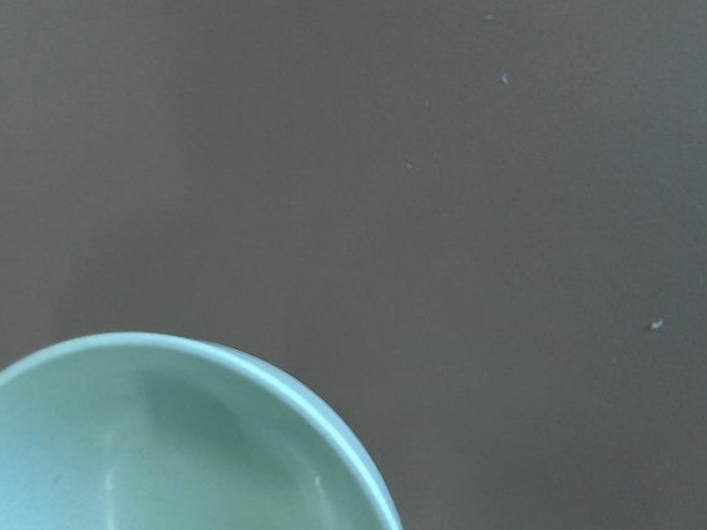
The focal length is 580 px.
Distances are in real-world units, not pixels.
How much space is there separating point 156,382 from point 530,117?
0.496 feet

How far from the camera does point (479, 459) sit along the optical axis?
0.650ft

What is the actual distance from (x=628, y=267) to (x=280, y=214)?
12.2cm

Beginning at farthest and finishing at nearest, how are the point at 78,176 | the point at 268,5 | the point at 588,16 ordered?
the point at 78,176 > the point at 268,5 > the point at 588,16

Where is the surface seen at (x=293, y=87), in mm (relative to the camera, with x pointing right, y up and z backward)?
(-22, 66, -215)

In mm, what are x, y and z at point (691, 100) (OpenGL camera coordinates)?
(104, 51, -178)

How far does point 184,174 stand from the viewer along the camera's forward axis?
0.752 ft

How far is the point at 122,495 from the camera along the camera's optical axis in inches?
7.71

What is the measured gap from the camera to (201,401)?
0.632 ft

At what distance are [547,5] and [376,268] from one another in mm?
104

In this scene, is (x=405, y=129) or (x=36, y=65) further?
(x=36, y=65)

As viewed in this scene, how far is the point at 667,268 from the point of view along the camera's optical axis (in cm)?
18.1

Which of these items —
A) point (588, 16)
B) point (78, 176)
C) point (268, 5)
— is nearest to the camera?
point (588, 16)

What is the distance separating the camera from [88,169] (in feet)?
0.795

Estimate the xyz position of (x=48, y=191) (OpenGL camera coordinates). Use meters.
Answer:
(-0.131, 0.032, -0.249)

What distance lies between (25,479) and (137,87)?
0.150m

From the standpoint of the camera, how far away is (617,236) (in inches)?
7.27

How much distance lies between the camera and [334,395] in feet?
0.698

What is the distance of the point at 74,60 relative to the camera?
9.59 inches

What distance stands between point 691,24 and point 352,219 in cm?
12.3

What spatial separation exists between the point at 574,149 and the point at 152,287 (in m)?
0.166

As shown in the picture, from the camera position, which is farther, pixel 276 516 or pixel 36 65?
pixel 36 65

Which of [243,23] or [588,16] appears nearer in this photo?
[588,16]
